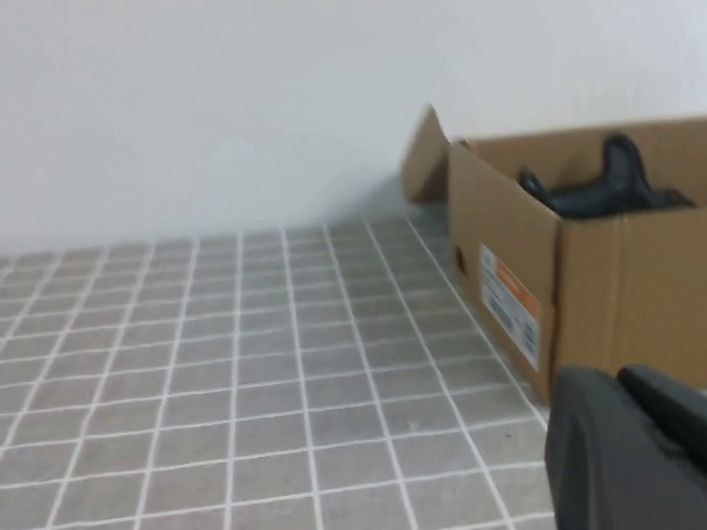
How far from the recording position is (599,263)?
1.275 ft

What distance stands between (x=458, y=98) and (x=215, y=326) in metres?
0.380

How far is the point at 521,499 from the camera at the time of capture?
36.5 cm

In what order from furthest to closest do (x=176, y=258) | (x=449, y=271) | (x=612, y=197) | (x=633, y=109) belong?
(x=633, y=109)
(x=176, y=258)
(x=449, y=271)
(x=612, y=197)

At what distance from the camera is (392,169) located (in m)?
0.770

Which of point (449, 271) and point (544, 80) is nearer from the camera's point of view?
point (449, 271)

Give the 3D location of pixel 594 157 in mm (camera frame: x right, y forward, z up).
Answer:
(212, 584, 107)

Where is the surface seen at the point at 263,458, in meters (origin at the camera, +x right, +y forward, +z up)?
(-0.052, 0.406, -0.108)

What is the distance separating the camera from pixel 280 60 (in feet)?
2.291

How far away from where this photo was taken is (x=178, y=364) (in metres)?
0.511

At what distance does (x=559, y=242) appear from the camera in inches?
15.17

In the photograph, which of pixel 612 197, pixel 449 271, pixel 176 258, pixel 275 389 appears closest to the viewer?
pixel 275 389

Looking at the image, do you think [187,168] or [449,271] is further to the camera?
[187,168]

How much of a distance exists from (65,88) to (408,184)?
369 millimetres

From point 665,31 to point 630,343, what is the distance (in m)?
0.487

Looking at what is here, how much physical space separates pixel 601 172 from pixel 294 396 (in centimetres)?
30.8

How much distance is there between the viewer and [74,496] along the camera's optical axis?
0.388 metres

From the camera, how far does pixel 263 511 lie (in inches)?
14.45

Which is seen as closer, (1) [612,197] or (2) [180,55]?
(1) [612,197]

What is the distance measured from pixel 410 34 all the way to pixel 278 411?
1.460ft

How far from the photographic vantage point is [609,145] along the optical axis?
544 millimetres

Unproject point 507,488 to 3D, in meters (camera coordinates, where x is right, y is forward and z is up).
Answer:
(0.087, 0.372, -0.115)

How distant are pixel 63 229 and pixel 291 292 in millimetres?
296
